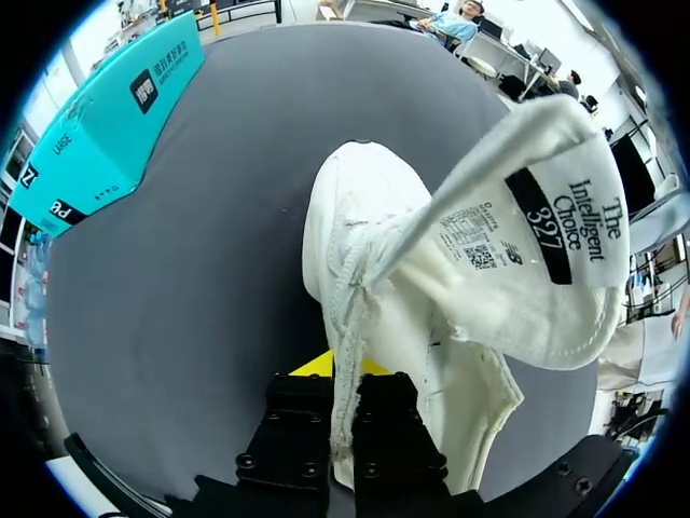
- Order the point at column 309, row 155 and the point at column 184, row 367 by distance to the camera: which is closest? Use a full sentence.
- Out of the point at column 309, row 155 and the point at column 184, row 367, closest to the camera is the point at column 184, row 367.
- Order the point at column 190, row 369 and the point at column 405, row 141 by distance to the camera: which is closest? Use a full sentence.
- Out of the point at column 190, row 369 and the point at column 405, row 141, closest to the camera is the point at column 190, row 369.
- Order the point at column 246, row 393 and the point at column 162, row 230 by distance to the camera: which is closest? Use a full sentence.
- Out of the point at column 246, row 393 and the point at column 162, row 230, closest to the camera is the point at column 246, row 393.
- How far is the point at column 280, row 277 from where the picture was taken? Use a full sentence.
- The z-distance from the camera to the point at column 280, row 277 is 173 millimetres.
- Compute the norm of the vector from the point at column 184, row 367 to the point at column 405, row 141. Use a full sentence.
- The real-world distance between the point at column 184, row 367 and the point at column 405, row 141 is approximately 317 millimetres.
